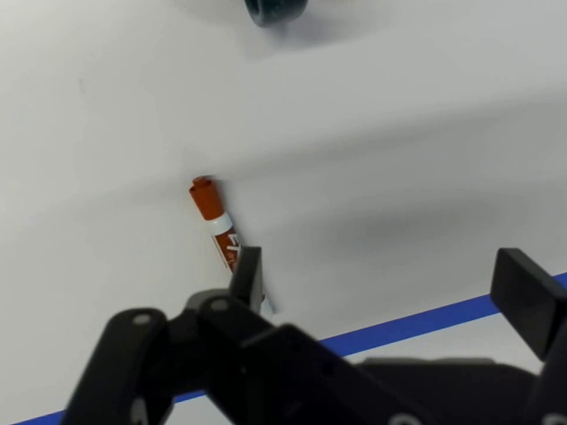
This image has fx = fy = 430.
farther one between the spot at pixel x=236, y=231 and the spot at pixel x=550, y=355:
spot at pixel x=236, y=231
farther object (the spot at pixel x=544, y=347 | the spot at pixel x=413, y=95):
spot at pixel x=413, y=95
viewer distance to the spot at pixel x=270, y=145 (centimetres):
29.8
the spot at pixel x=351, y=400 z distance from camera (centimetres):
7.4
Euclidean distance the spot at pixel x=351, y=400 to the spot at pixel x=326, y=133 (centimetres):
24.4
